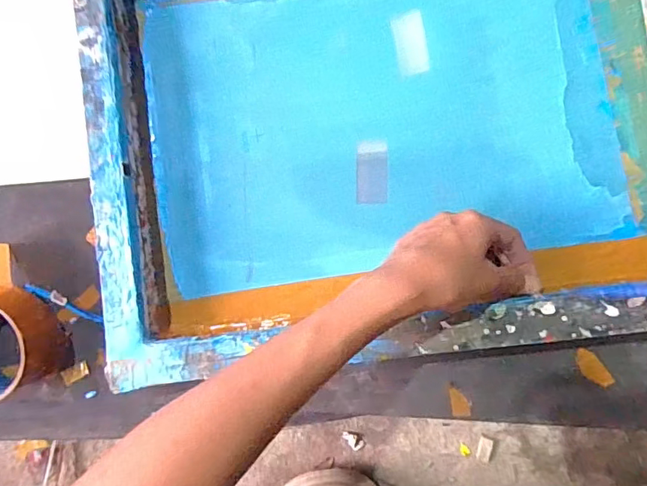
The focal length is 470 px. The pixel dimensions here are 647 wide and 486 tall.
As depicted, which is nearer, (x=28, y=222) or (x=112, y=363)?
(x=112, y=363)

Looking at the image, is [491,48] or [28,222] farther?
[28,222]

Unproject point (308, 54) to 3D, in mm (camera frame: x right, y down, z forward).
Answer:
(-13, -155, 378)

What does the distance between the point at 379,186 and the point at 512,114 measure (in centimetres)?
11.4

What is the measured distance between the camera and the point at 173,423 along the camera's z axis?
0.231 m

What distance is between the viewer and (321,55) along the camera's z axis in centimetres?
37.8

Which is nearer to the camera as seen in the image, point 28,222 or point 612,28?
point 612,28

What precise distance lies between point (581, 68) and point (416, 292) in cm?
23.0

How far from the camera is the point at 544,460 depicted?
44.8 centimetres

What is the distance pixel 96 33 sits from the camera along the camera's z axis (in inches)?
13.89

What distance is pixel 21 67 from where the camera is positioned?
0.728m

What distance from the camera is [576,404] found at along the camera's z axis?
15.24 inches

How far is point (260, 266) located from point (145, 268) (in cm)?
9.3

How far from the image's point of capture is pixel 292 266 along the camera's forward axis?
38.5 cm

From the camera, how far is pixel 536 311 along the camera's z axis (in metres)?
0.338

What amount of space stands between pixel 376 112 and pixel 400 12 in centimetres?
8.2

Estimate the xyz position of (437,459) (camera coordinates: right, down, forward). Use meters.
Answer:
(0.100, 0.193, 0.458)

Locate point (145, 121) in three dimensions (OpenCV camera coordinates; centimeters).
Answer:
(-15.5, -10.5, 39.0)

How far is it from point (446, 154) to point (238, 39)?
0.195 m

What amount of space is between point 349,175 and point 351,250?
0.197 ft

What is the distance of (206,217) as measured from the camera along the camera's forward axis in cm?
38.7
